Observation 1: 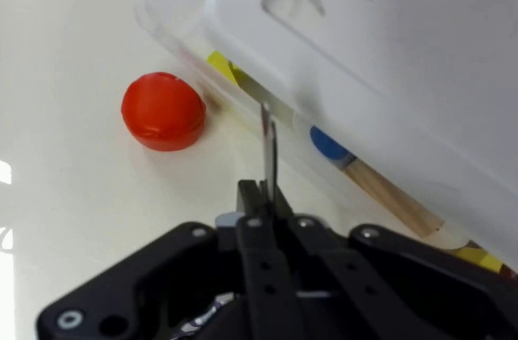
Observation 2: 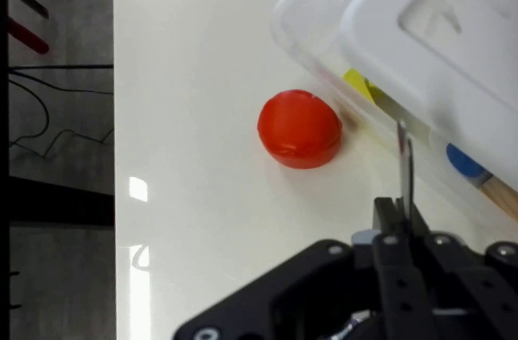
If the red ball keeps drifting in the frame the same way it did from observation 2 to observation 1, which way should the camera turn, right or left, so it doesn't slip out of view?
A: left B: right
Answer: A
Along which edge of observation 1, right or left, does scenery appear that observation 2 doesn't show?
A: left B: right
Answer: B
